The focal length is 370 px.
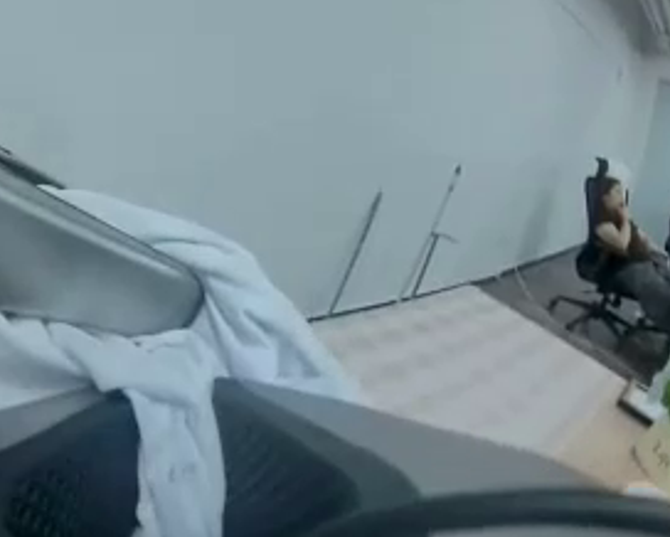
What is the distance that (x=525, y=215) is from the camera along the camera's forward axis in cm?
294.5

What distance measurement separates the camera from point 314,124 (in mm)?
1336

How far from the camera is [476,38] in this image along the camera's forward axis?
5.671 ft

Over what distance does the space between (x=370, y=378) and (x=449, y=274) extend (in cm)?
204.2

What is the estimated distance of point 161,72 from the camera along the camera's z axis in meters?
0.90

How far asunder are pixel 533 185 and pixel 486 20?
1.42 meters

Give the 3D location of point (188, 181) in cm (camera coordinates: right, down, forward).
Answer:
(-47.1, -28.2, 112.6)

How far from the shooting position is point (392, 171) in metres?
1.73

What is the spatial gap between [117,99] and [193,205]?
44.6cm

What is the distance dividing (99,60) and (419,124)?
1.40m

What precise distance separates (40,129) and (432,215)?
1.89 m

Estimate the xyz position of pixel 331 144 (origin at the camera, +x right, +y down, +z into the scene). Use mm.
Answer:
(2, -480, 1429)

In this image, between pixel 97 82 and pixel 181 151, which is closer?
pixel 97 82

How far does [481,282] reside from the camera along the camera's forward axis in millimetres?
2894

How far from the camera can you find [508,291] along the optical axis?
2.95m

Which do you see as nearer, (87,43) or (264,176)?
(87,43)

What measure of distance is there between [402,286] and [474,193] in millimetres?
700

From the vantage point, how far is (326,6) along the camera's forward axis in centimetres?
114.0

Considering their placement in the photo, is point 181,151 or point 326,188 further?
point 326,188

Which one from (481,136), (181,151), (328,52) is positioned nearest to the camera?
(181,151)

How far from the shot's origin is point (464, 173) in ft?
6.95

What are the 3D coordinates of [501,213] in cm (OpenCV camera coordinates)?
(115.2, -34.3, 263.0)

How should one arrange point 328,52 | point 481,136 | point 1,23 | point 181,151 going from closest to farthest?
point 1,23 < point 181,151 < point 328,52 < point 481,136
